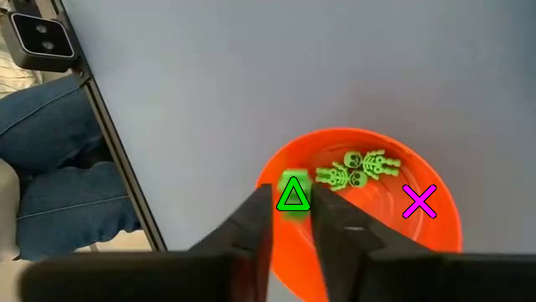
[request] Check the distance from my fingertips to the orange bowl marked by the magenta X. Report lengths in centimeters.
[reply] 11
